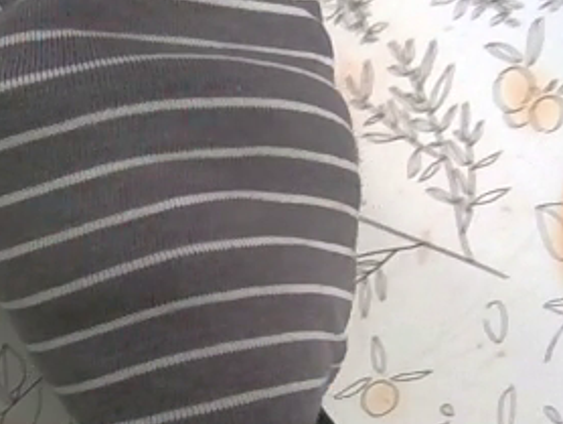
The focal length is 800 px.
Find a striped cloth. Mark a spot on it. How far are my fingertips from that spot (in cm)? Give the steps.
Where the fingertips would meet: at (214, 403), depth ~ 14.9 cm
Striped cloth: at (136, 120), depth ~ 9.6 cm
Ahead = object depth - fingertip depth = 9.6 - 14.9 = -5.3 cm
Right of the fingertips ~ -0.9 cm
Down from the fingertips ~ -4.1 cm
Distance = sqrt(ahead**2 + right**2 + down**2) = sqrt((-5.3)**2 + (-0.9)**2 + (-4.1)**2) = 6.8 cm
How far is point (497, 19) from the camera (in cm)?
17.0
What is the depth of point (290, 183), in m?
0.105
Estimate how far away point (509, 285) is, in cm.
19.0
